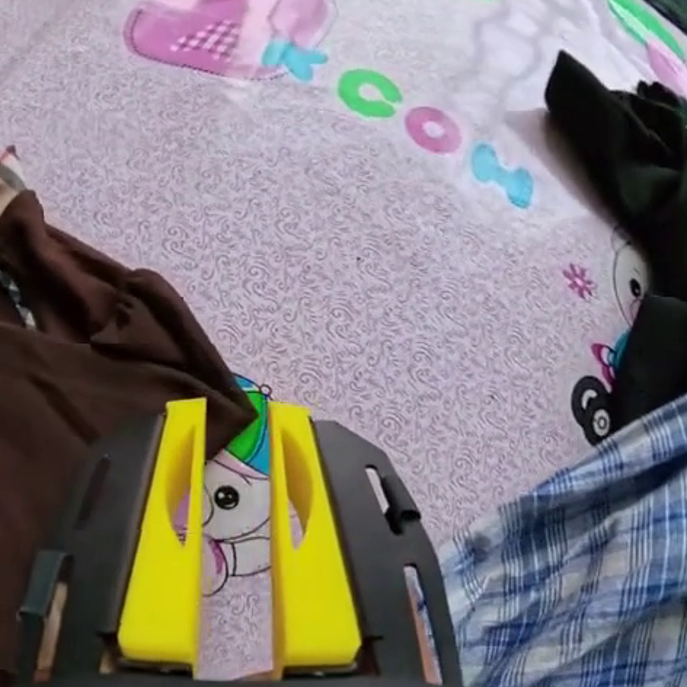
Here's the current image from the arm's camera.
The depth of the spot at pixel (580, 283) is 11.1 inches.
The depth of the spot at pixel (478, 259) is 10.5 inches.
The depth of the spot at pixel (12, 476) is 6.7 inches.
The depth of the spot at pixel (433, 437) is 9.6 inches.
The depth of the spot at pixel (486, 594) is 8.4 inches.
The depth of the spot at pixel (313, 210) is 9.8 inches.
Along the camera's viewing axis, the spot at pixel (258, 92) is 10.0 inches out.
